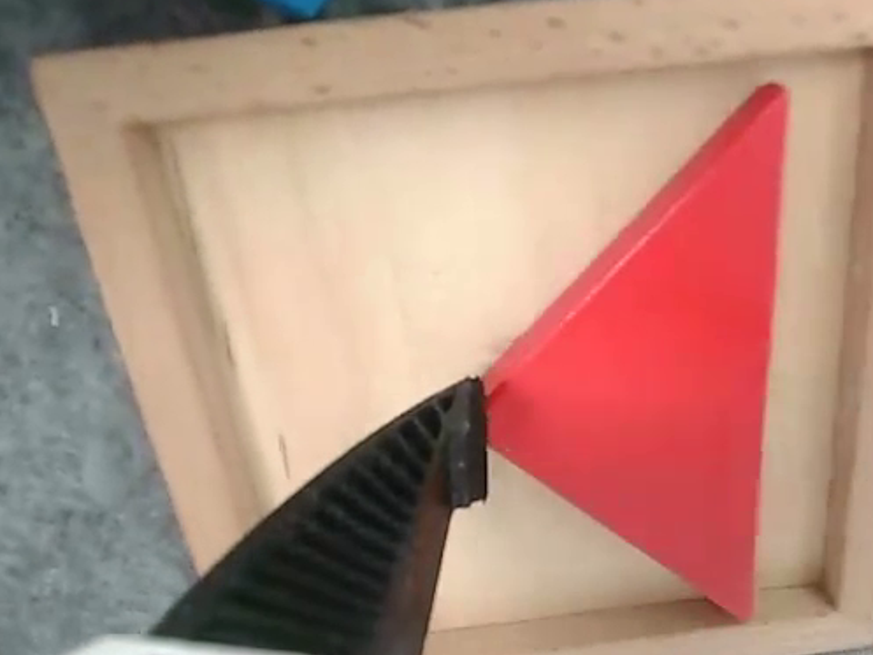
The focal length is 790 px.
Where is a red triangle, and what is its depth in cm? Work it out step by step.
Position in the image: (666, 371)
Endpoints: (522, 334), (771, 352)
Size in the image = √((771 − 522)² + (352 − 334)²) = 250 px
Actual size ≈ 3.8 cm
Depth = focal length × actual size / size in the image = 790 × 3.8 / 250 = 12.0 cm
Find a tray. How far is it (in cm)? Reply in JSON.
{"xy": [104, 213], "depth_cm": 10.8}
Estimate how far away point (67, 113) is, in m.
0.102
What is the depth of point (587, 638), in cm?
14.7
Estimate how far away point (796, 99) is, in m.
0.115
